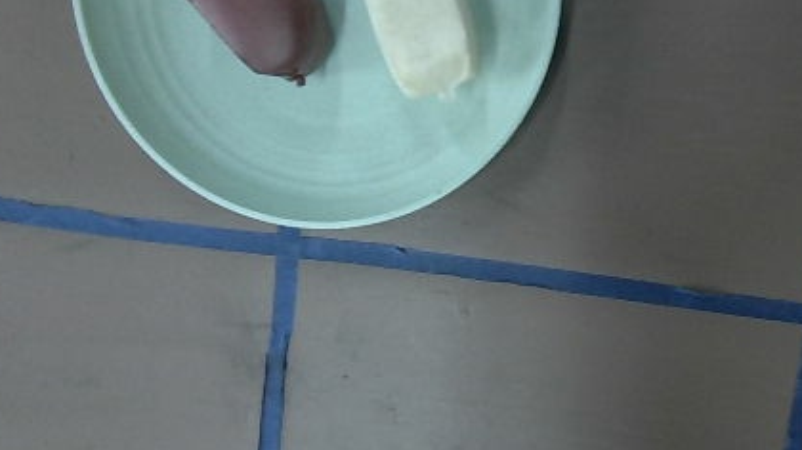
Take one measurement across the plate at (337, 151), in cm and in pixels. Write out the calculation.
Actual size ≈ 19.6 cm
Edges: (79, 28), (556, 28)
Size in pixels = 556 − 79 = 477 px
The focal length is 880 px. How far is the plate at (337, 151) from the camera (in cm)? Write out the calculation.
Distance = focal length × actual size / size in pixels = 880 × 19.6 / 477 = 36.2 cm
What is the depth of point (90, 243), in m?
0.402
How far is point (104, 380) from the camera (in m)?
0.411
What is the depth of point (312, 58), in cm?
36.3
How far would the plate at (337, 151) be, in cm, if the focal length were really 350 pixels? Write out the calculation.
Distance = focal length × actual size / size in pixels = 350 × 19.6 / 477 = 14.4 cm
